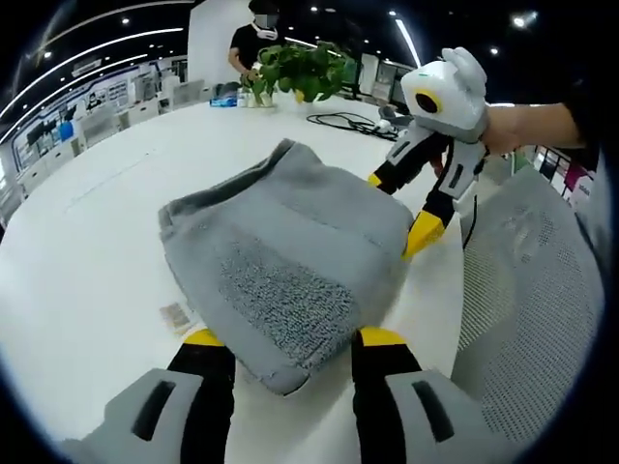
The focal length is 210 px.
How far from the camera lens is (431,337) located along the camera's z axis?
0.132 m

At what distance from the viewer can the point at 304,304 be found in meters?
0.097

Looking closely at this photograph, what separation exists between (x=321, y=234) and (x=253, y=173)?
0.326 feet

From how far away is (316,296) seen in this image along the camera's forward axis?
10.1 centimetres

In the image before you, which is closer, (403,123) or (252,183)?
(252,183)

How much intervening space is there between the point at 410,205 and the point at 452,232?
0.255 ft

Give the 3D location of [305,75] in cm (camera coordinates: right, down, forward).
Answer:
(0.9, -50.3, 50.6)

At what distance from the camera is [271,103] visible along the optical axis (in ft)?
2.256

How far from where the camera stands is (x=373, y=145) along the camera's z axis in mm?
465

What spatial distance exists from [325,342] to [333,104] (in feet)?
3.744

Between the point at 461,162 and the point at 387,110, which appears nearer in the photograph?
the point at 461,162

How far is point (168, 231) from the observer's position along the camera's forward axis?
13.6cm

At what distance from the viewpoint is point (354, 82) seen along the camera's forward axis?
4.690 feet

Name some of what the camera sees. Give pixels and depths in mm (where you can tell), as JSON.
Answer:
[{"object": "potted plant", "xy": [305, 72], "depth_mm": 504}, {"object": "grey towel", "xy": [280, 261], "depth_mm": 120}, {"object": "small sticker", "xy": [177, 317], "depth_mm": 127}, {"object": "white table", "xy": [87, 242]}, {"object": "person", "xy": [256, 29]}]

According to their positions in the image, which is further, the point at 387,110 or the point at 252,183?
the point at 387,110

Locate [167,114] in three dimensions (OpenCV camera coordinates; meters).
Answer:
(-0.637, -0.570, 0.688)

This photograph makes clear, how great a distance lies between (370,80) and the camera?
465.2 centimetres

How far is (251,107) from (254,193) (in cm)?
71.9
